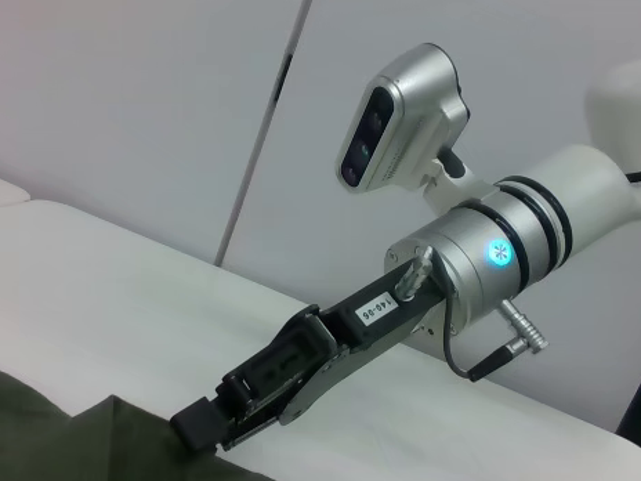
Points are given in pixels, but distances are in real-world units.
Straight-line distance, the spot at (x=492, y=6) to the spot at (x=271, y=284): 301 mm.
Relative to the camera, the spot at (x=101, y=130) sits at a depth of 784 mm.
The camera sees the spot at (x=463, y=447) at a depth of 582 mm.
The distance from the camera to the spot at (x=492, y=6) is 694 mm.
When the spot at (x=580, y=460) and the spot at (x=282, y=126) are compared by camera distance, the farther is the spot at (x=282, y=126).
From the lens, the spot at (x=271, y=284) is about 774 mm away.
